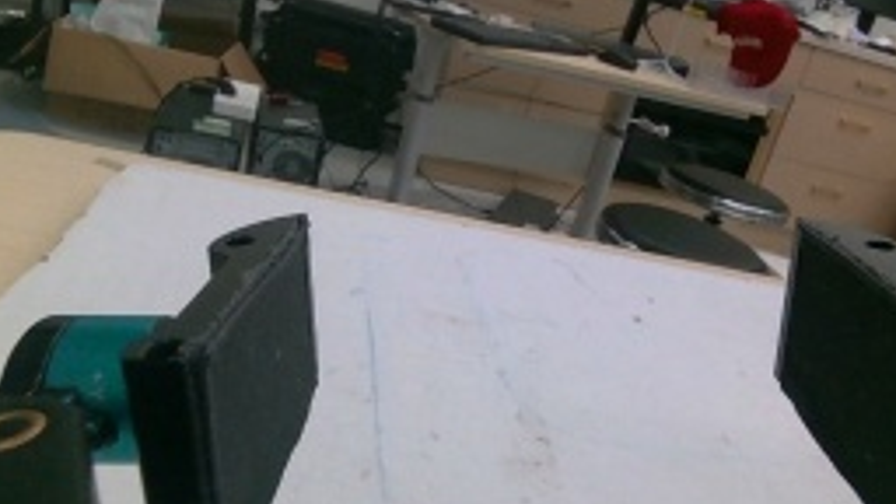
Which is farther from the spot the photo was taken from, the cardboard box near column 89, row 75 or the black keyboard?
the cardboard box
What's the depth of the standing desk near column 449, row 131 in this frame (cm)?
232.0 cm
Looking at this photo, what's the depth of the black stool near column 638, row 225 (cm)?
139.1 cm
